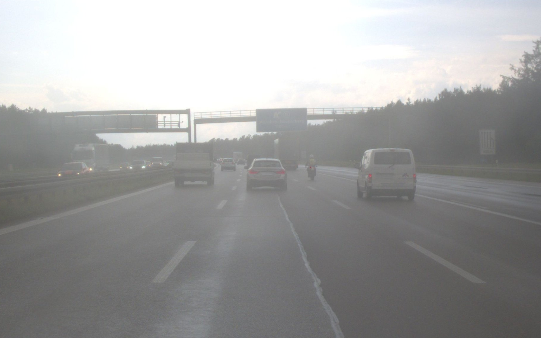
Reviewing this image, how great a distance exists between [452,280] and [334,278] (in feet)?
4.84

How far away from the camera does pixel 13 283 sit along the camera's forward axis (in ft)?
41.2

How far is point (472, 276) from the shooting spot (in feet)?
43.0

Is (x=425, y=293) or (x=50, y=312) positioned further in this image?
(x=425, y=293)

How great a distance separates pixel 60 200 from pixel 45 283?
61.4ft

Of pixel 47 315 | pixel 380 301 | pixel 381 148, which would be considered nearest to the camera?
pixel 47 315

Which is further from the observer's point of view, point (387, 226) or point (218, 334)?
point (387, 226)

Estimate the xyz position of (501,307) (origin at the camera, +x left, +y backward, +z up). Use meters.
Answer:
(-2.35, -10.29, -1.39)

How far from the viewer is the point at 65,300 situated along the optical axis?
10.8 metres

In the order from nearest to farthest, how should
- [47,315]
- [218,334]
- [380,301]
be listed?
[218,334] < [47,315] < [380,301]

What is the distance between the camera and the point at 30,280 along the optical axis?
12582mm

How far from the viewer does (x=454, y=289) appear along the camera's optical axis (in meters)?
11.7

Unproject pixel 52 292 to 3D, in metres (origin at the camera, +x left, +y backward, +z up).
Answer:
(2.51, -11.69, -1.41)

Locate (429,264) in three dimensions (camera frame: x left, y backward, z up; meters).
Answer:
(-2.29, -14.58, -1.36)

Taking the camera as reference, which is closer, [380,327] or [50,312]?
[380,327]

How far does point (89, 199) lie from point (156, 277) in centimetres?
2230

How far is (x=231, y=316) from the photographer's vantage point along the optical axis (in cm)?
977

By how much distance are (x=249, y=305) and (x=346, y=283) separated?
81.9 inches

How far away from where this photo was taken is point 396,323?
9428 millimetres

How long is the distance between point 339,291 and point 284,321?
2336 mm

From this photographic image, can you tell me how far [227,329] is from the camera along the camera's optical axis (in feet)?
29.8

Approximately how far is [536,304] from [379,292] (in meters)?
1.73

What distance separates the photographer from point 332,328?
9.21 m
